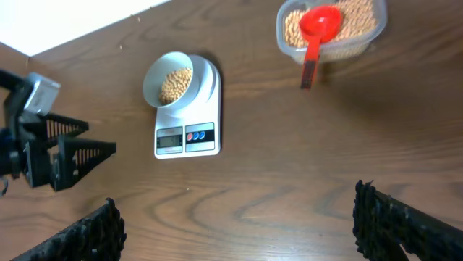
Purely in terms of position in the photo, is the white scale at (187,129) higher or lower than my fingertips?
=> In the photo, the white scale at (187,129) appears higher than the fingertips.
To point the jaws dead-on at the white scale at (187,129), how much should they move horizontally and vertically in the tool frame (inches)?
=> It's 3.5 in left and 5.1 in down.
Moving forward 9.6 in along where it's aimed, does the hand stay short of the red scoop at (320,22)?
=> Yes
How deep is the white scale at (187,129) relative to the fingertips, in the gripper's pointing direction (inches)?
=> About 14.4 in, forward only.
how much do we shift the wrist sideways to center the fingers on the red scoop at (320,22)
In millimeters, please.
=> Looks like 149 mm right.
